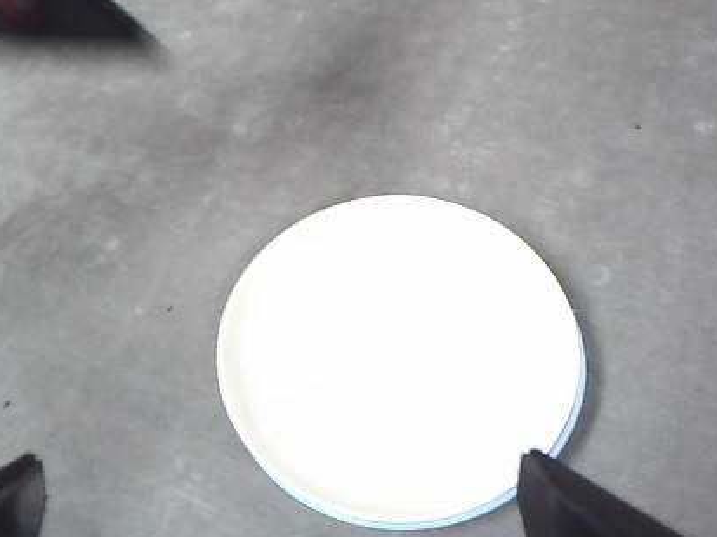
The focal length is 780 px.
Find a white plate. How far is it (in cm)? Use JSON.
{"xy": [400, 348], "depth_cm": 47.3}
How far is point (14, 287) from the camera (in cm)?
56.6
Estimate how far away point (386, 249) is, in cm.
50.8
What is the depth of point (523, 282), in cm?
47.0
